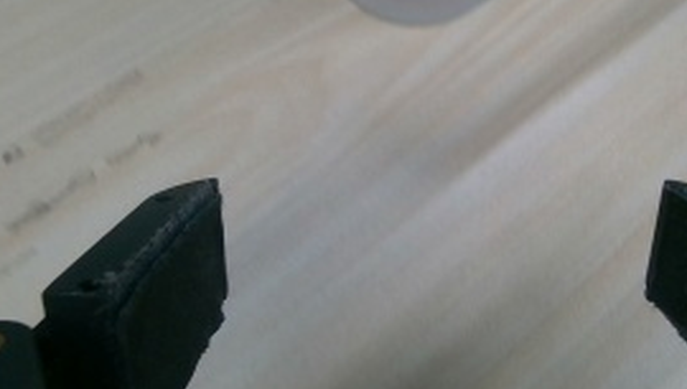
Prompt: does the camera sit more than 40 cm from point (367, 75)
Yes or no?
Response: no

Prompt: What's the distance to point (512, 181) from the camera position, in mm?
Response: 161 mm

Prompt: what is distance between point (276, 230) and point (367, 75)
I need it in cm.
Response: 6.1 cm

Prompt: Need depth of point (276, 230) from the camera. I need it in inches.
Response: 6.5 in

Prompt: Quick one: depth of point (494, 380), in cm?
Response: 14.0 cm

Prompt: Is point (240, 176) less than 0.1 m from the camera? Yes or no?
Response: no

